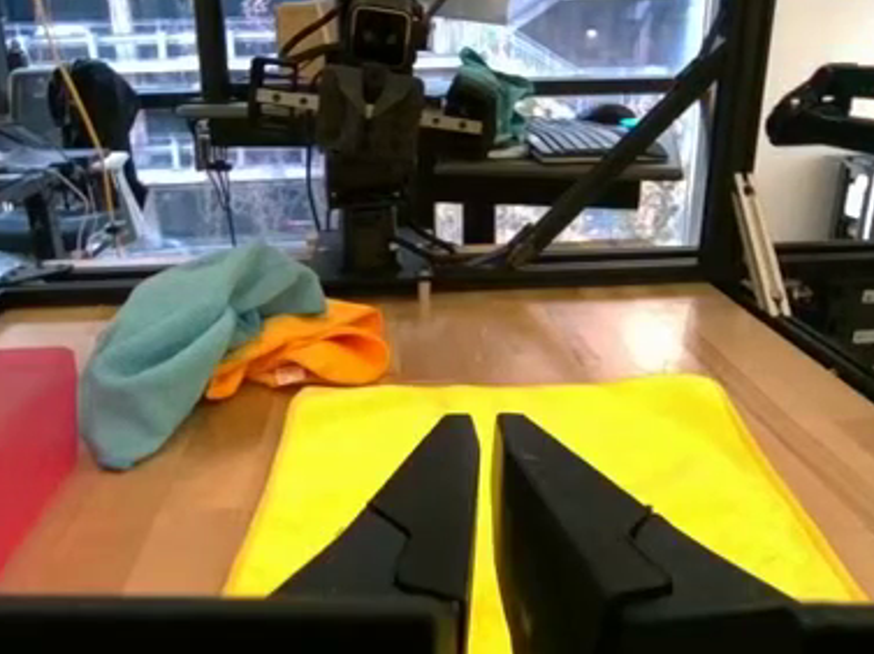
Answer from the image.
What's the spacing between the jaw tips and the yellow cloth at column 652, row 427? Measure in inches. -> Approximately 16.1 inches
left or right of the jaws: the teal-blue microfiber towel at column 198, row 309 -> Left
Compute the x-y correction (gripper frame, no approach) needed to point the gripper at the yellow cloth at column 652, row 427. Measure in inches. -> Right: 5.5 inches, down: 7.0 inches
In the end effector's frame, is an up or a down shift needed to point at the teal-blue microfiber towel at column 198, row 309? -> Down
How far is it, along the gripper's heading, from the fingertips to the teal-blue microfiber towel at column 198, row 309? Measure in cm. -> Approximately 39.4 centimetres
